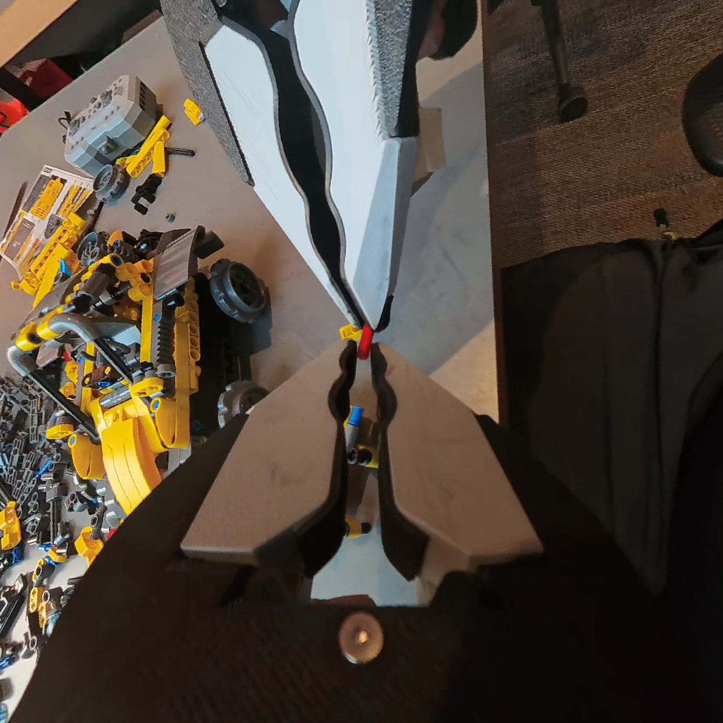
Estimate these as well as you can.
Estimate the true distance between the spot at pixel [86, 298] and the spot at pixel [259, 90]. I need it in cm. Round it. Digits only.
12
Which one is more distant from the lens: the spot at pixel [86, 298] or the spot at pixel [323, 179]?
spot at pixel [86, 298]
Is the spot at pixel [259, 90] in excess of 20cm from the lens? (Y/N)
N
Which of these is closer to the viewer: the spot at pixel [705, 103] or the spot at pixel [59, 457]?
spot at pixel [705, 103]
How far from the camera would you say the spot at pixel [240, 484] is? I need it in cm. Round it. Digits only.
8
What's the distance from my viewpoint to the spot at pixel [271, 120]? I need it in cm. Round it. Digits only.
12
